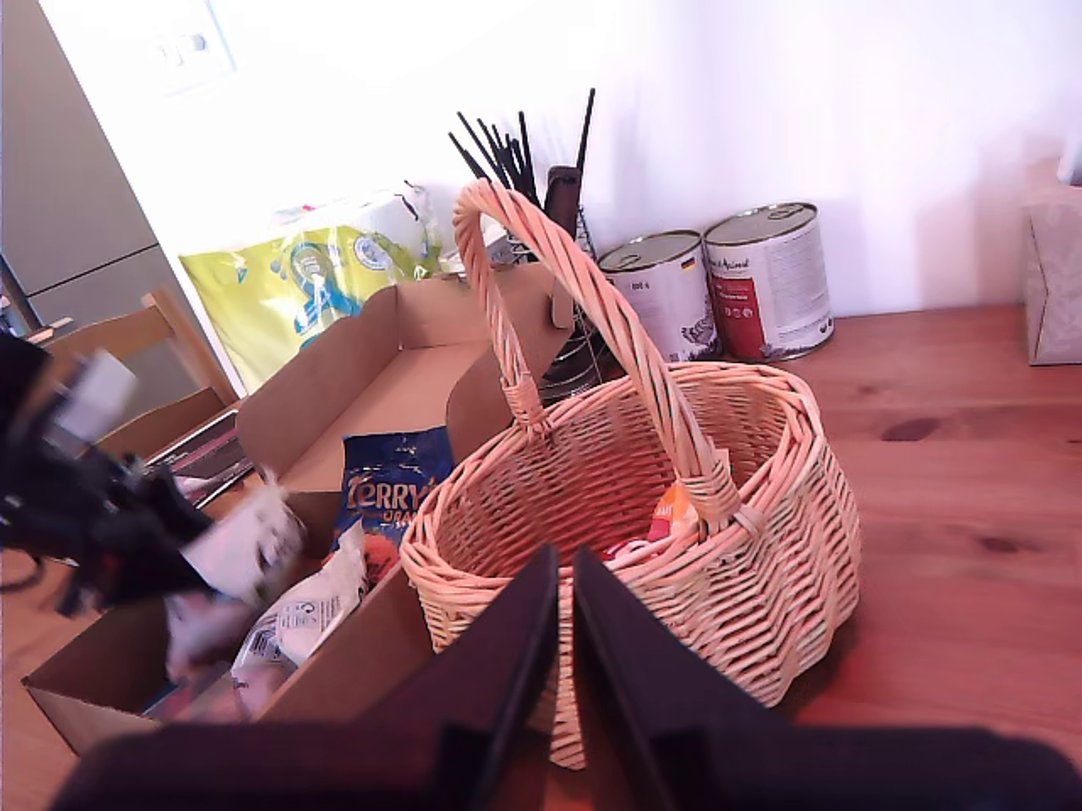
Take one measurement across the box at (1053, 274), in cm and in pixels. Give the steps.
Real size ≈ 14.4 cm
Opposite edges: (1053, 163), (1053, 364)
Apparent size = 364 - 163 = 201 px
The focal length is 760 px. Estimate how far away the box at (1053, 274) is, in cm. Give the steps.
Depth = focal length · real size / apparent size = 760 · 14.4 / 201 = 54.4 cm
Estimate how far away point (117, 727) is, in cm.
41.2
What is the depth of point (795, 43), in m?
0.624
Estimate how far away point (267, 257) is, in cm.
90.7
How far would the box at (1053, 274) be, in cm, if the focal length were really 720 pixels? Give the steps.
Depth = focal length · real size / apparent size = 720 · 14.4 / 201 = 51.6 cm
